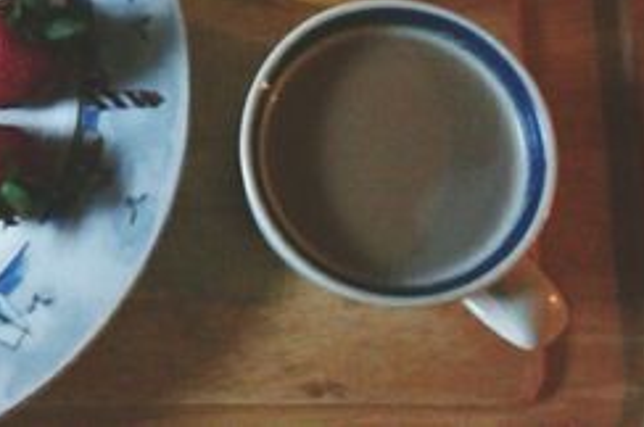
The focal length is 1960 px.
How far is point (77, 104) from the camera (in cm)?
62.6
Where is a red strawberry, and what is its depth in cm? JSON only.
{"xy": [22, 43], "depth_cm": 60.6}
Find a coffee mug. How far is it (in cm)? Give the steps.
Location: (405, 164)
Endpoints: (283, 38), (560, 330)
Size in the image = sqrt((560 - 283)^2 + (330 - 38)^2) = 402 px
Actual size: about 12.5 cm
Distance from the camera = focal length * actual size / size in the image = 1960 * 12.5 / 402 = 60.9 cm
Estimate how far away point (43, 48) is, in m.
0.609
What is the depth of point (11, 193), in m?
0.598
